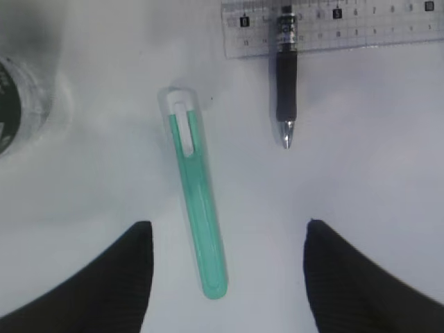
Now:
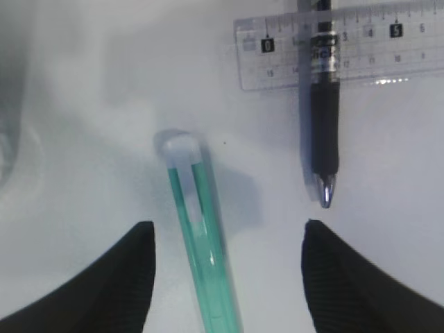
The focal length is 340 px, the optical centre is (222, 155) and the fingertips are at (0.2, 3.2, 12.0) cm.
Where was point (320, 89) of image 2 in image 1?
[283, 56]
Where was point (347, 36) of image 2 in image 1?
[301, 16]
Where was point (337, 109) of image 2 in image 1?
[295, 71]
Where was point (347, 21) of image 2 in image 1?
[302, 6]
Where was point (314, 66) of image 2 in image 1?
[279, 38]
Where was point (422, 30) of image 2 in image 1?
[356, 13]
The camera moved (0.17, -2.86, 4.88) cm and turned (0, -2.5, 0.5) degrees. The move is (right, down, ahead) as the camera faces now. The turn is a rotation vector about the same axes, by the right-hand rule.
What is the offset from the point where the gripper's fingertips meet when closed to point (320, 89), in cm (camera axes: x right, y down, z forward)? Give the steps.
In image 1: (283, 56)
Lens distortion: small
Corrected for the turn = (283, 56) rotated by (0, 2.5, -0.5) degrees = (298, 55)
Disparity in y = 55 - 89 = -34 px
Pixels from centre = 55 - 155 = -100 px
Depth = (focal length * move down - pixels from centre * move ahead) / disparity = (340 * (-2.86) - (-100) * 4.88) / (-34) = (-972.4 - (-488)) / (-34) = -484.4 / (-34) = 14.2 cm
Right of the camera = (x - centre x) * depth / focal length = (320 - 222) * 14.2 / 340 = 4.1 cm
Down from the camera = (y - centre y) * depth / focal length = (89 - 155) * 14.2 / 340 = -2.8 cm
Offset = (right, down, depth) - fingertips = (4.1, -2.8, 14.2) - (0.2, 3.2, 12.0) = (3.9, -6.0, 2.2) cm
Is that point where the fingertips would close? no
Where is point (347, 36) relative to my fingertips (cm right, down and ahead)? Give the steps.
In image 1: (301, 16)
Lens distortion: small
Corrected for the turn = (301, 16) rotated by (0, 2.5, -0.5) degrees = (316, 14)
Disparity in x = 316 - 347 = -31 px
Pixels from centre = 316 - 222 = 94 px
Depth = (focal length * move right - pixels from centre * move ahead) / disparity = (340 * 0.17 - 94 * 4.88) / (-31) = (57.8 - 458.72) / (-31) = -400.92 / (-31) = 12.9 cm
Right of the camera = (x - centre x) * depth / focal length = (347 - 222) * 12.9 / 340 = 4.7 cm
Down from the camera = (y - centre y) * depth / focal length = (36 - 155) * 12.9 / 340 = -4.5 cm
Offset = (right, down, depth) - fingertips = (4.7, -4.5, 12.9) - (0.2, 3.2, 12.0) = (4.5, -7.7, 0.9) cm
Is that point where the fingertips would close? no
